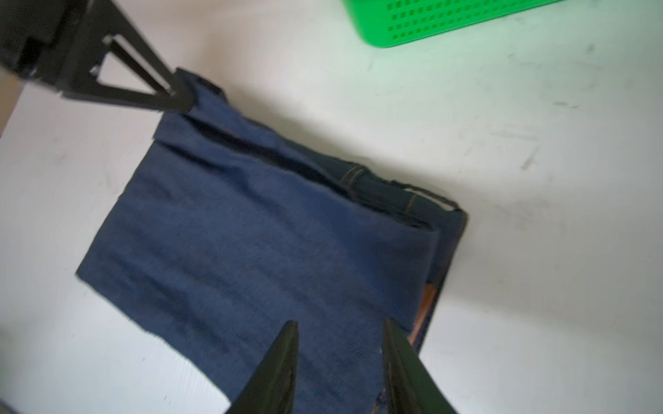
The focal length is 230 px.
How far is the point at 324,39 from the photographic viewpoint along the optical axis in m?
0.272

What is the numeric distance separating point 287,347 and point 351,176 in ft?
0.469

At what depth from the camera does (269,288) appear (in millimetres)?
201

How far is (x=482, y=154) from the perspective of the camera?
20.0cm

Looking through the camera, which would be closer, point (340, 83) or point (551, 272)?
point (551, 272)

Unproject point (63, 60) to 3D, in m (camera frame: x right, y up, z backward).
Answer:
(-0.185, 0.088, -0.156)

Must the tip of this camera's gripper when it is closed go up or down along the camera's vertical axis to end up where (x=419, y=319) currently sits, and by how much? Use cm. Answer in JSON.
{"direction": "down", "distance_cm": 3.4}

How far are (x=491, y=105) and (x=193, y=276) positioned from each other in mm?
314

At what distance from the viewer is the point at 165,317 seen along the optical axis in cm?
22.7

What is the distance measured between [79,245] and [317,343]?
33.8cm

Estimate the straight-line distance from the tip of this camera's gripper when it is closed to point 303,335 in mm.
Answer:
114

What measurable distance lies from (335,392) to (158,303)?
0.191 meters

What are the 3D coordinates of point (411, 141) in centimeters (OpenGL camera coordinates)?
(6.8, 5.2, -21.8)

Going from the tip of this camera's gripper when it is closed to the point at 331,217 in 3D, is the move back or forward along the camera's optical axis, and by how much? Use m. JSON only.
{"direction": "forward", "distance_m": 0.095}

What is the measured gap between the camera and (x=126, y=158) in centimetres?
31.3

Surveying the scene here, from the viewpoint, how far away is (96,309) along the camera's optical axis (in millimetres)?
268

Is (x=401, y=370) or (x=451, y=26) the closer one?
(x=401, y=370)

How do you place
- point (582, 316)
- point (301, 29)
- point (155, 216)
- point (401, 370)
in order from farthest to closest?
point (301, 29), point (155, 216), point (582, 316), point (401, 370)

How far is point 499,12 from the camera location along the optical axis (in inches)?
8.32

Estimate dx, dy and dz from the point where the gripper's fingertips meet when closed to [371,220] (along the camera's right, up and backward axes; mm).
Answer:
(26, 37, -78)

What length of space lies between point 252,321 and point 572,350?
23.9 centimetres

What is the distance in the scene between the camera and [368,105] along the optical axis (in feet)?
0.781

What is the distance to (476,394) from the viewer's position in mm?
166

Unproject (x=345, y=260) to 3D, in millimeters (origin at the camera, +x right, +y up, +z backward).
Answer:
(6, -46, -192)

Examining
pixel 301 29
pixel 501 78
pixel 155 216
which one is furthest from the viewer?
pixel 301 29

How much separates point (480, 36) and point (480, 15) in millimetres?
18

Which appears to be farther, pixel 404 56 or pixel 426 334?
pixel 404 56
